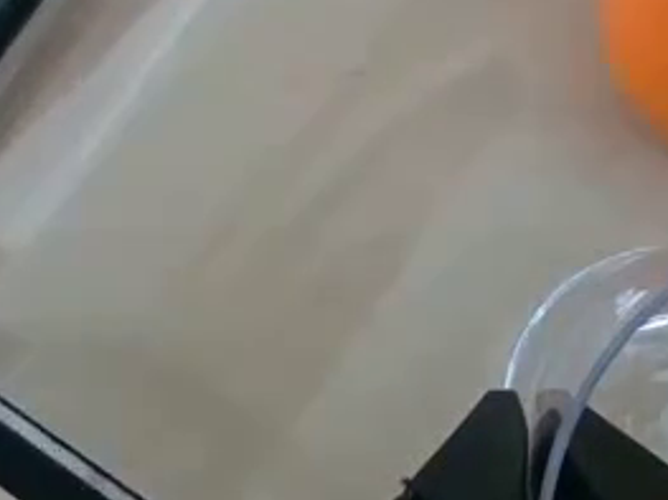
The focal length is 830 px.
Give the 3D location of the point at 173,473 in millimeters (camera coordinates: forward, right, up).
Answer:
(242, -45, -64)

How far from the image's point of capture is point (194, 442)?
0.24 metres

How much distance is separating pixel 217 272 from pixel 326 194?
40mm

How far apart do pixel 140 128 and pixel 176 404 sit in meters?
0.09

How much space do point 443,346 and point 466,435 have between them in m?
0.15

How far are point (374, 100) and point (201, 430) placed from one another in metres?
0.11

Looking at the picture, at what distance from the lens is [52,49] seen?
1.272ft

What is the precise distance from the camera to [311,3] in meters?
0.27

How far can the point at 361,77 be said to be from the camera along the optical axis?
0.26m

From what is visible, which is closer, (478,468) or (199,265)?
(478,468)

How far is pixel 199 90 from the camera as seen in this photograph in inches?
10.40

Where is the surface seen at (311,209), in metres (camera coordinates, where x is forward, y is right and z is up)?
(0.253, -0.006, 0.012)

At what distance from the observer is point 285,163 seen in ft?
0.84

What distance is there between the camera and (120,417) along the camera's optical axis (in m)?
0.25

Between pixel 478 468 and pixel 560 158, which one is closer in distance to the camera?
pixel 478 468

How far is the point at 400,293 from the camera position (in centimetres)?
24.5

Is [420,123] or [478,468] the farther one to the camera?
[420,123]

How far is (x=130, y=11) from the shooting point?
38.8cm

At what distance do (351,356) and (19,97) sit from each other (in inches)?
8.83

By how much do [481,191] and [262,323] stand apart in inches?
3.02

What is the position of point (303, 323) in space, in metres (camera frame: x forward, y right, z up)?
(0.246, -0.008, -0.022)
